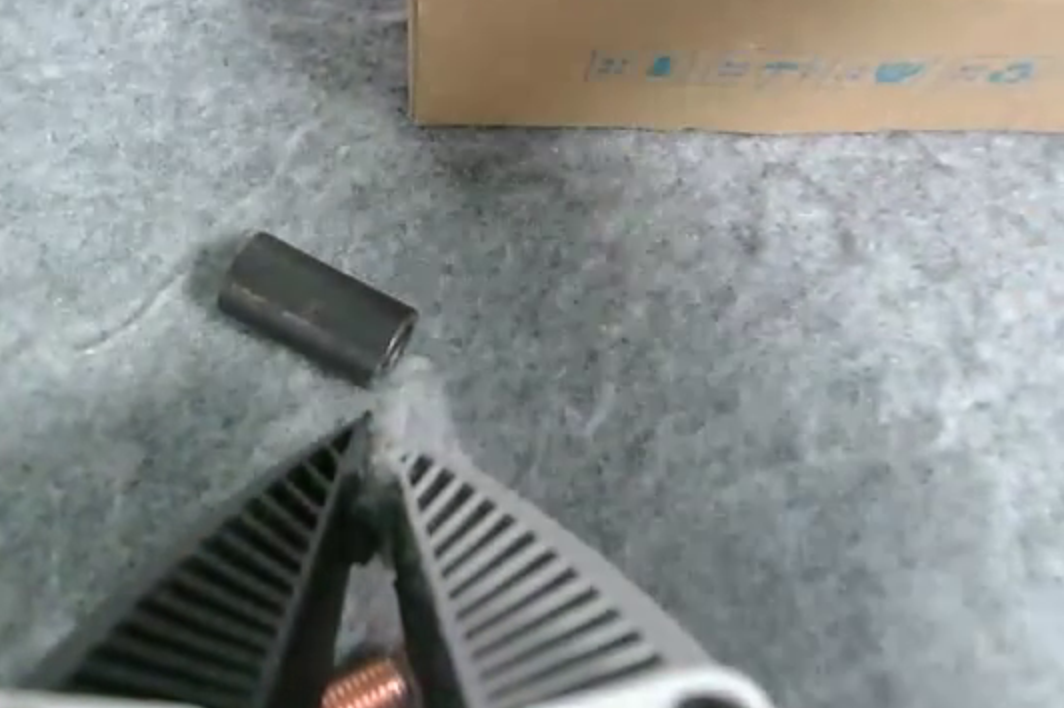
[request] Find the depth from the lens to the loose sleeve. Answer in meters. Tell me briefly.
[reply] 0.162 m from the camera.
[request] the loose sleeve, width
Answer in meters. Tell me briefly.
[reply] 0.017 m or so.
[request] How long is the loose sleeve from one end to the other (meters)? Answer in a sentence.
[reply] I make the loose sleeve about 0.035 m.
